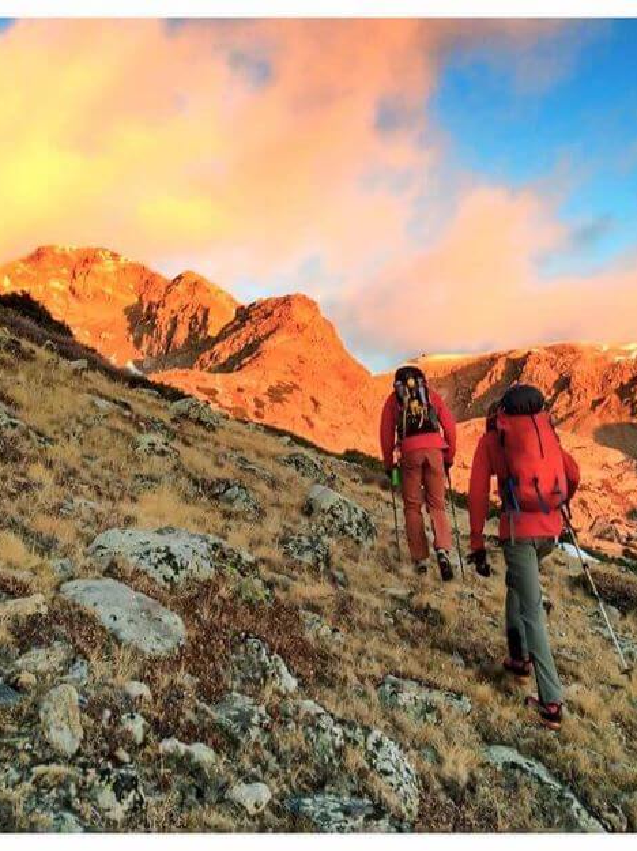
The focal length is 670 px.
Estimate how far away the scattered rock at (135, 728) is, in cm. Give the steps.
Opposite edges: (134, 712), (134, 744)
Real span ≈ 22.4 cm
Span in pixels = 744 - 712 = 32 px
Depth = focal length × real span / span in pixels = 670 × 22.4 / 32 = 469.0 cm
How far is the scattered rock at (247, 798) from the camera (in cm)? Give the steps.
Opposite edges: (227, 796), (272, 796)
Real span ≈ 30.2 cm
Span in pixels = 272 - 227 = 45 px
Depth = focal length × real span / span in pixels = 670 × 30.2 / 45 = 449.6 cm
